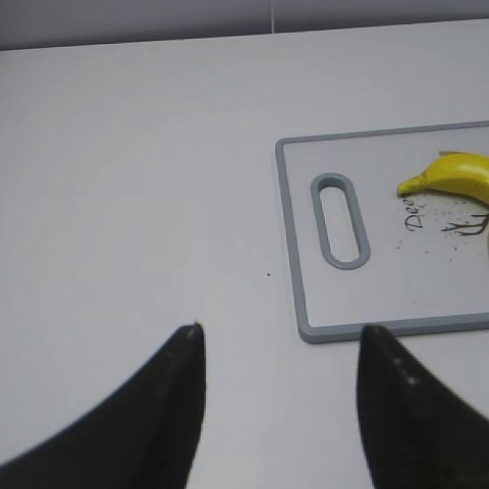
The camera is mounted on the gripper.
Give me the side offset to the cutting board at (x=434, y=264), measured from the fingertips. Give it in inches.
right 5.0
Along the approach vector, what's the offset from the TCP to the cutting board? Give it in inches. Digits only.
10.6
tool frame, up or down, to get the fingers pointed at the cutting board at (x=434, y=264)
down
